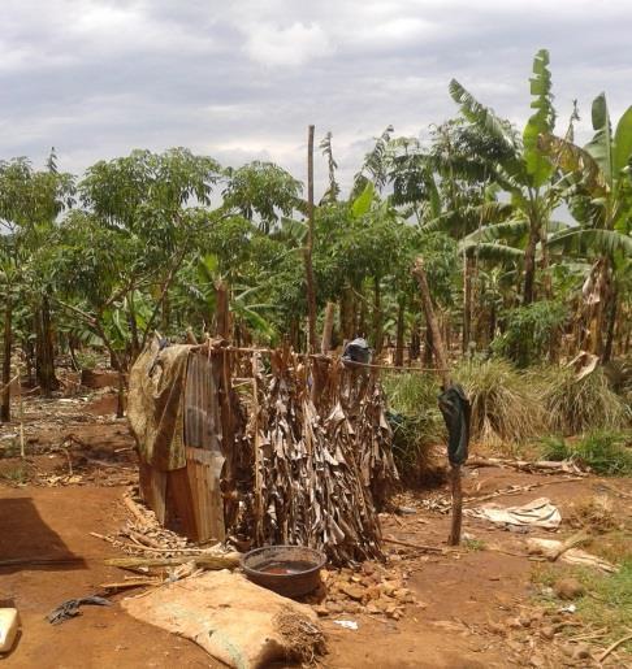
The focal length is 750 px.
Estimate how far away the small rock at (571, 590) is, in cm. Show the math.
Edges: (553, 589), (584, 589)
Actual span ≈ 23.7 cm
Span in pixels = 584 - 553 = 31 px
Depth = focal length × actual span / span in pixels = 750 × 23.7 / 31 = 573.4 cm
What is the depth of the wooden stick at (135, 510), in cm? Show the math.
Edges: (124, 494), (147, 525)
Actual span ≈ 36.1 cm
Span in pixels = √((147 - 124)² + (525 - 494)²) = 39 px
Depth = focal length × actual span / span in pixels = 750 × 36.1 / 39 = 694.2 cm
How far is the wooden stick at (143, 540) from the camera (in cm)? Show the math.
Edges: (127, 535), (164, 548)
Actual span ≈ 33.0 cm
Span in pixels = √((164 - 127)² + (548 - 535)²) = 39 px
Depth = focal length × actual span / span in pixels = 750 × 33.0 / 39 = 634.6 cm
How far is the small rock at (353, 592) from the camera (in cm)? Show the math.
Edges: (339, 587), (366, 595)
Actual span ≈ 21.7 cm
Span in pixels = √((366 - 339)² + (595 - 587)²) = 28 px
Depth = focal length × actual span / span in pixels = 750 × 21.7 / 28 = 581.2 cm
